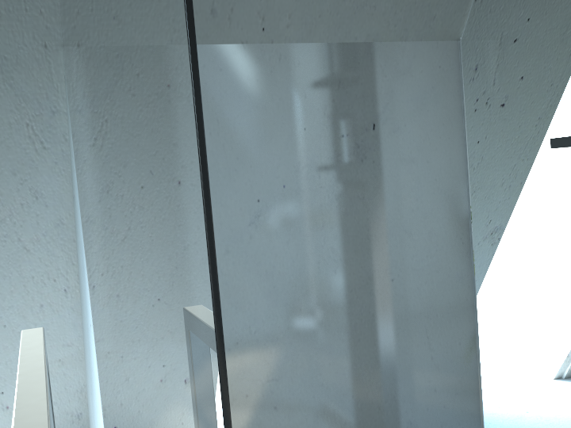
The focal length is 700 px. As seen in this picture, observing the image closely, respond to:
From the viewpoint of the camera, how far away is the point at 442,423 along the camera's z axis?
6.18 feet

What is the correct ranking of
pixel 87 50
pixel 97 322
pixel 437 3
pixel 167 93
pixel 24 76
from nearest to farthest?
1. pixel 167 93
2. pixel 87 50
3. pixel 97 322
4. pixel 24 76
5. pixel 437 3

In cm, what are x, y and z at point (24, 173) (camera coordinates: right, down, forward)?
(-63, -10, 170)

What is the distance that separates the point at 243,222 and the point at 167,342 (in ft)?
3.63

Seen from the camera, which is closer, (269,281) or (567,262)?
(567,262)

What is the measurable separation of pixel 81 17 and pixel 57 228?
92cm

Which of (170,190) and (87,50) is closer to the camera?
(170,190)

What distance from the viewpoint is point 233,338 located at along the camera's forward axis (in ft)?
5.52

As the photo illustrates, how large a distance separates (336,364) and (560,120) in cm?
79

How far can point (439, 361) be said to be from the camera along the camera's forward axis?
1.88m

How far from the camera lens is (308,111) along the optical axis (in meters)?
1.74

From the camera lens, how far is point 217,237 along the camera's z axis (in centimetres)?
167

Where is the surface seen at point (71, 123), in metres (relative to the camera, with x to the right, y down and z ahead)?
(-0.46, -0.19, 1.51)

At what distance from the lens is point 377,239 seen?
71.1 inches

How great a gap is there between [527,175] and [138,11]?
51.4 inches

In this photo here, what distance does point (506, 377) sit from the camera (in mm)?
1806

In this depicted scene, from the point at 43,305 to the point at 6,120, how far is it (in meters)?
0.60

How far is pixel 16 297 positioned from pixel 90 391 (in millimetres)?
343

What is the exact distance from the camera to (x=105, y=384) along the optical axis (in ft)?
4.56

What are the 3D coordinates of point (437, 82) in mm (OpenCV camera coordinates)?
(398, -344, 1856)

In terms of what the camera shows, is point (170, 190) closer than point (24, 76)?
Yes

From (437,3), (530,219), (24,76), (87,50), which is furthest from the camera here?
(437,3)

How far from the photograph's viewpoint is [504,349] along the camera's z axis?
1.80 meters
